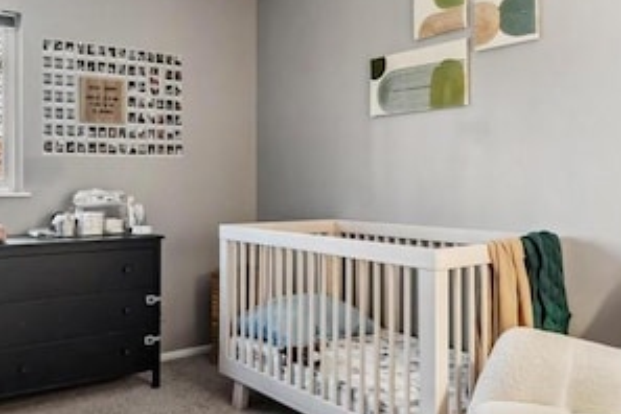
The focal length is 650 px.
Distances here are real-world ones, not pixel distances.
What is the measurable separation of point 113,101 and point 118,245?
89 centimetres

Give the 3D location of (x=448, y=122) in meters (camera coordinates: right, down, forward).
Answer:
(0.63, -0.39, 2.96)

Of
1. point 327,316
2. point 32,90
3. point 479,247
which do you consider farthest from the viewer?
point 32,90

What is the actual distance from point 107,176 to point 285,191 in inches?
41.4

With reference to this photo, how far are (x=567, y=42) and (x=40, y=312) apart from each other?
2.53 metres

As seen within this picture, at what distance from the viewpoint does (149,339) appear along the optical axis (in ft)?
10.8

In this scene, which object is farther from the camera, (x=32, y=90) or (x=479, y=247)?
(x=32, y=90)

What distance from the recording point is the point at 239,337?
9.90ft

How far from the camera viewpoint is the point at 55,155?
3.41 meters

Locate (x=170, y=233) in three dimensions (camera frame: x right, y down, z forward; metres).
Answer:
(-0.84, 0.15, 3.84)

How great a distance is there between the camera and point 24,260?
2.91 m

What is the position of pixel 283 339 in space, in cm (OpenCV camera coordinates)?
(-12, 55, 272)

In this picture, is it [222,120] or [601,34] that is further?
[222,120]

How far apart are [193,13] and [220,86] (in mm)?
469

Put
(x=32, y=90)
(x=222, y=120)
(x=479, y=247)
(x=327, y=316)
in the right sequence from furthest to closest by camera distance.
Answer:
1. (x=222, y=120)
2. (x=32, y=90)
3. (x=327, y=316)
4. (x=479, y=247)

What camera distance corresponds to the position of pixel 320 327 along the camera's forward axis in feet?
8.50

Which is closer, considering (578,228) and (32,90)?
(578,228)

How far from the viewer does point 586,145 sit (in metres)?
2.44

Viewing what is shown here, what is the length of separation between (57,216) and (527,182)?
229 centimetres

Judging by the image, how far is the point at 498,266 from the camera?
88.5 inches

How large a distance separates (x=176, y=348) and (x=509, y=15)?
8.53ft

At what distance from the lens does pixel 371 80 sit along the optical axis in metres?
3.35

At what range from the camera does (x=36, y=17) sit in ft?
10.8
